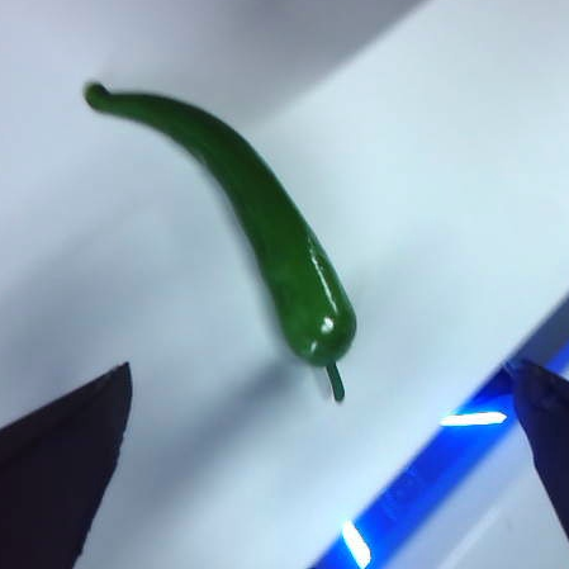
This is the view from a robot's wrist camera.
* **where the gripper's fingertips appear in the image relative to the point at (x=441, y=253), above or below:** below
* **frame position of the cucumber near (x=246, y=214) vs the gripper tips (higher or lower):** higher
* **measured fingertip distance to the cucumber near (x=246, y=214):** 0.124 m
